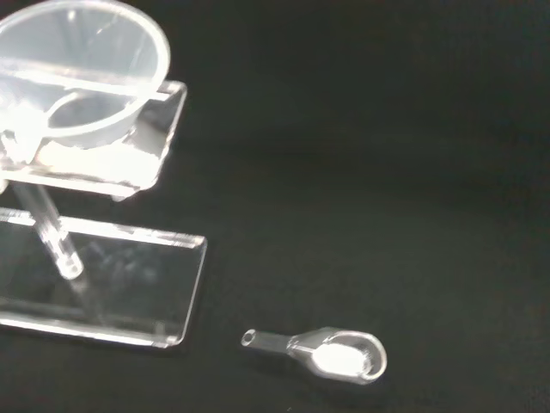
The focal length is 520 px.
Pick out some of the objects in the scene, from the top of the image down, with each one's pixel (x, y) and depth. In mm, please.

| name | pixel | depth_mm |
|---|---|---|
| clear plastic funnel | [80, 73] | 293 |
| clear acrylic stand | [64, 275] | 421 |
| clear plastic funnel | [356, 357] | 396 |

